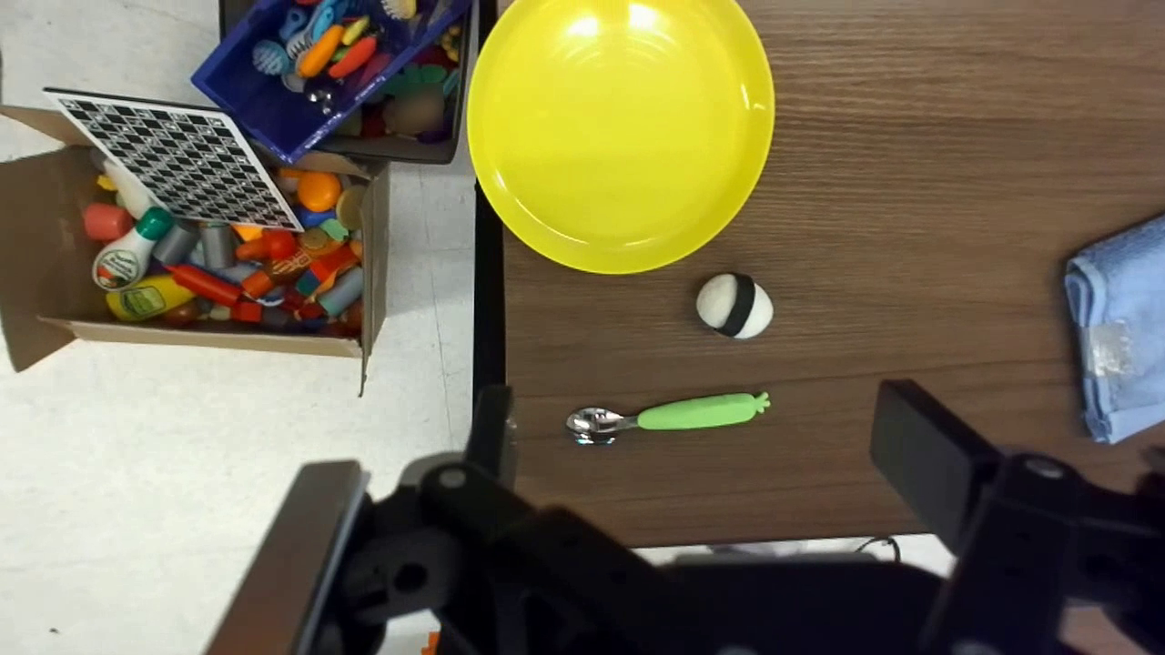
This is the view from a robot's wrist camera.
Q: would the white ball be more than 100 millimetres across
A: nope
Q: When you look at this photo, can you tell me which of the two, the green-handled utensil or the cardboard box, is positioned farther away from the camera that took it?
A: cardboard box
